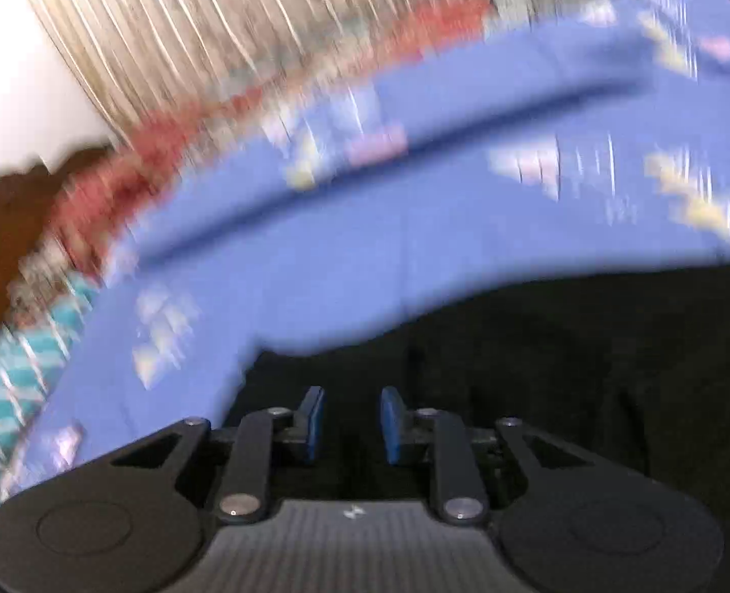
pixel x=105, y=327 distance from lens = 55.4 centimetres
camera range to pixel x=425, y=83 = 44.9 centimetres
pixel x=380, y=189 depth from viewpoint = 43.2 centimetres
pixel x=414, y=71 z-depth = 46.6 centimetres
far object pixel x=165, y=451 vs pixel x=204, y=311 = Pixel x=204, y=311
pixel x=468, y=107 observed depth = 40.9 centimetres
